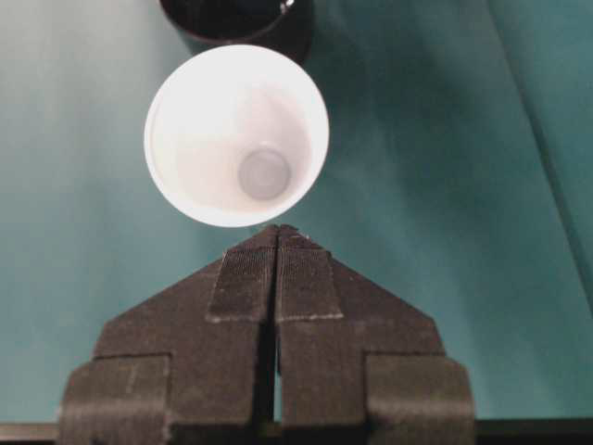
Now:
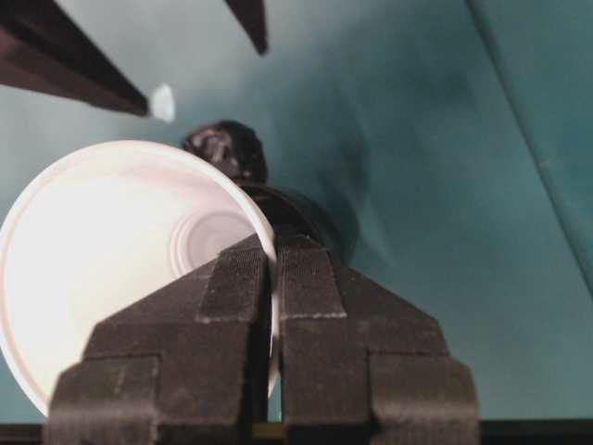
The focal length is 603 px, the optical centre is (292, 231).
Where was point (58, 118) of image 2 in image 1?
out of view
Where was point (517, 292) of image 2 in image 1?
[462, 66]
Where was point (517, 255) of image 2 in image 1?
[464, 37]
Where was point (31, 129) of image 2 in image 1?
out of view
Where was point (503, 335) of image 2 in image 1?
[448, 99]
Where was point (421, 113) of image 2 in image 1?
out of view
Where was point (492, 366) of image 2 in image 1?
[436, 125]
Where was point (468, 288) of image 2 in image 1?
[422, 61]
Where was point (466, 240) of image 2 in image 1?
[424, 23]
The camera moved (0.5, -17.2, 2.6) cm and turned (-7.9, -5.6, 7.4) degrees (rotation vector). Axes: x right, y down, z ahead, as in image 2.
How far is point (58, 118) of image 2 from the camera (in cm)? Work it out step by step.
Same point in image 1: out of view, so can't triangulate
Depth ≈ 32.2 cm
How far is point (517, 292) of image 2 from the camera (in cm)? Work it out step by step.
Same point in image 1: (462, 66)
Lens distortion: small
Without the rotation = (462, 66) rotated by (7.9, 5.6, -7.4) degrees = (508, -61)
Parallax in y = -61 − 292 = -353 px
Pixels from centre = -61 − 231 = -292 px
Depth = (focal length × move down − pixels from centre × move ahead) ÷ parallax = (603 × (-17.2) − (-292) × 2.6) ÷ (-353) = (-10371.6 − (-759.2)) ÷ (-353) = -9612.4 ÷ (-353) = 27.2 cm
